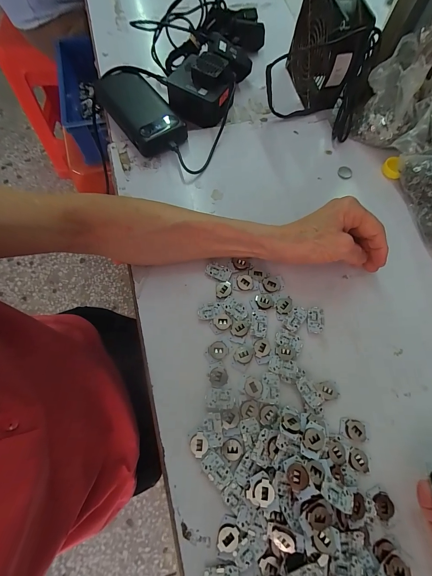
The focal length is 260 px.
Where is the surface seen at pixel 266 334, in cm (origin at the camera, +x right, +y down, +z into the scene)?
(5.4, 5.0, 28.5)

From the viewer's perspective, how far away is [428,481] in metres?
0.219

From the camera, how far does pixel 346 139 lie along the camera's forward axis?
39.0cm

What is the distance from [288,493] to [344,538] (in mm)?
55

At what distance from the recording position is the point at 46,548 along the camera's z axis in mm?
234

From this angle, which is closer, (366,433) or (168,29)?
(366,433)

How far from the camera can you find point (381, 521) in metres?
0.235

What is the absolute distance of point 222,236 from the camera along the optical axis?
0.925ft

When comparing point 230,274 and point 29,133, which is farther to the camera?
point 29,133

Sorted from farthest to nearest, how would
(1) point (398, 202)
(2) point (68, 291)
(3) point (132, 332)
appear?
(2) point (68, 291)
(3) point (132, 332)
(1) point (398, 202)

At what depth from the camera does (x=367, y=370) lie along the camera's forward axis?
11.09 inches

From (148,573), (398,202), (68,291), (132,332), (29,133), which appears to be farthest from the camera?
(29,133)

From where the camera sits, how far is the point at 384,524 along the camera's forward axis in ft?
0.774

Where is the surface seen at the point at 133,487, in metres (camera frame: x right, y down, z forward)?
(-0.124, 0.300, 0.398)

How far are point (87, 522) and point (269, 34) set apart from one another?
0.840m

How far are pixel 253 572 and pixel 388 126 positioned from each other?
1.680 ft

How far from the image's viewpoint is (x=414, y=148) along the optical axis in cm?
34.3

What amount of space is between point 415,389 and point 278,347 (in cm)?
14.9

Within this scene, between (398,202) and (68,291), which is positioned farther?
(68,291)

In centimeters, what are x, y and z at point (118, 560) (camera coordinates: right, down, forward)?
(-30.9, 86.4, 83.9)

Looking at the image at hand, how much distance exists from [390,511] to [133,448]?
1.022 feet

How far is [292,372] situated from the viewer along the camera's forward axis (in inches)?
10.67

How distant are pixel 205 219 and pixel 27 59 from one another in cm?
110.3
